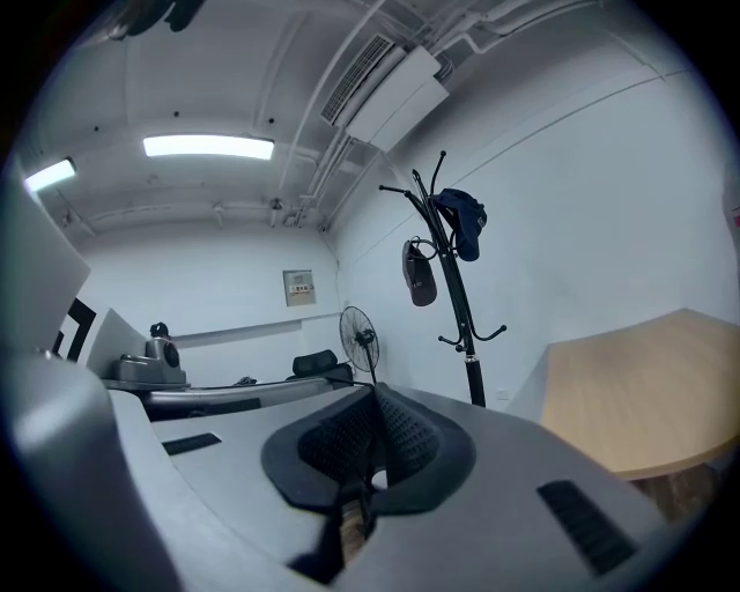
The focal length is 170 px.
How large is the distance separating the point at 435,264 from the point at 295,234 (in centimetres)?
247.5

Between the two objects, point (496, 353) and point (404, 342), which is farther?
point (404, 342)

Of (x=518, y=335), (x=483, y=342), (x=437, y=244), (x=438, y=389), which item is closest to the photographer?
(x=437, y=244)

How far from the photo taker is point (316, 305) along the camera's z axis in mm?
2819

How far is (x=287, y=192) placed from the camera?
224.9cm

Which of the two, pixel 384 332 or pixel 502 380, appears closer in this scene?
pixel 502 380

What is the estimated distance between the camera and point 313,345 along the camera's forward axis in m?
2.650

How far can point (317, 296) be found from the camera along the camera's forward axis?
2.868m

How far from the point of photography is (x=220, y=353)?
6.286ft

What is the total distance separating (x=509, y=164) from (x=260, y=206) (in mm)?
3141

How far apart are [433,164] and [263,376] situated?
11.234 ft

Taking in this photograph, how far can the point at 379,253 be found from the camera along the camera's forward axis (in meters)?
2.295

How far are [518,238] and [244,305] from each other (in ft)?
10.642

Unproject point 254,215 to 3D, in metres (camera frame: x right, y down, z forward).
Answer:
(-1.952, -1.363, 2.434)

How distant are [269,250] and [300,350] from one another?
1703 millimetres

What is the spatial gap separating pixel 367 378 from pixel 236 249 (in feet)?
9.409

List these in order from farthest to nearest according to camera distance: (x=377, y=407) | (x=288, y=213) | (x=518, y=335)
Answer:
(x=288, y=213)
(x=518, y=335)
(x=377, y=407)

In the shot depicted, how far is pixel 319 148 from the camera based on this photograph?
1.833m

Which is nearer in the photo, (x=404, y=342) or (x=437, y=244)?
(x=437, y=244)

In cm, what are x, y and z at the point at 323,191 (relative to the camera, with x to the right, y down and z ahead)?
(-75.7, -163.2, 239.4)

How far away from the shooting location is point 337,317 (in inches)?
116.93

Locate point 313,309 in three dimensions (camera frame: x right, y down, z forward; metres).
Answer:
(-0.960, 0.193, 2.781)

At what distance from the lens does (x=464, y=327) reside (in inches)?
23.64
